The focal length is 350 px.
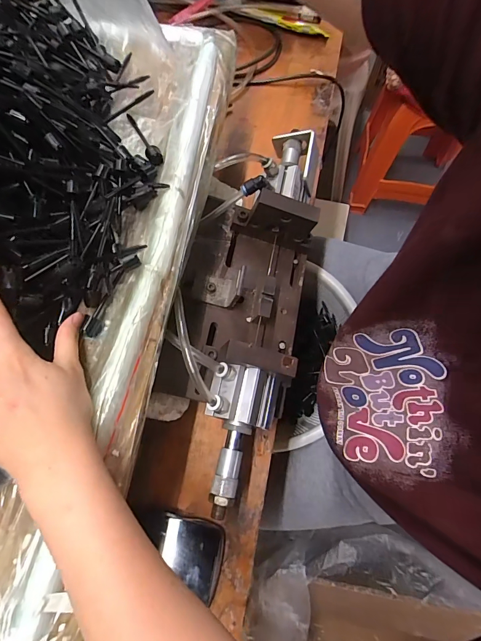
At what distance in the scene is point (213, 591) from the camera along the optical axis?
1.157ft

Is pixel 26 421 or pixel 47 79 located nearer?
pixel 26 421

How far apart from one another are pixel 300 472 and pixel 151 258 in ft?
1.396

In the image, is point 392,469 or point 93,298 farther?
point 93,298

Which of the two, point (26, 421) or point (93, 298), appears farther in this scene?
point (93, 298)

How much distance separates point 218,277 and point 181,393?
0.459 ft

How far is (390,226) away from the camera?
1.298 m

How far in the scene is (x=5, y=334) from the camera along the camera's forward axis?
0.247 metres

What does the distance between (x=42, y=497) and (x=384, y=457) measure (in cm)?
24.0

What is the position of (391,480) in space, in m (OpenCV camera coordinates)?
(0.104, 0.110, 0.242)

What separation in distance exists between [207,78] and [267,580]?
743 millimetres

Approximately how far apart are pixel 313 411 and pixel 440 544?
47.1cm

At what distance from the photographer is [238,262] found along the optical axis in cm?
43.1

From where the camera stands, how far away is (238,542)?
14.59 inches

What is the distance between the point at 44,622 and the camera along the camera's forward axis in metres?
0.234

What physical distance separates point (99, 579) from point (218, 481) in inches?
5.46

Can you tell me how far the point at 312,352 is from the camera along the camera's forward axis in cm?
65.8

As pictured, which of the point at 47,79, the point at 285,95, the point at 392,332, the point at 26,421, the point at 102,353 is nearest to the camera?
the point at 26,421

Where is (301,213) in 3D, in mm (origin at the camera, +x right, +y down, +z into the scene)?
(68, -118, 387)

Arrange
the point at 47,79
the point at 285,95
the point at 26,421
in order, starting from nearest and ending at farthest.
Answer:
the point at 26,421
the point at 47,79
the point at 285,95

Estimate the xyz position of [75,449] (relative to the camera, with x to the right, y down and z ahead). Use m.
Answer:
(-0.109, 0.085, 0.231)

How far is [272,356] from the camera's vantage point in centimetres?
33.5

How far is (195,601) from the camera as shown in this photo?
0.696 ft
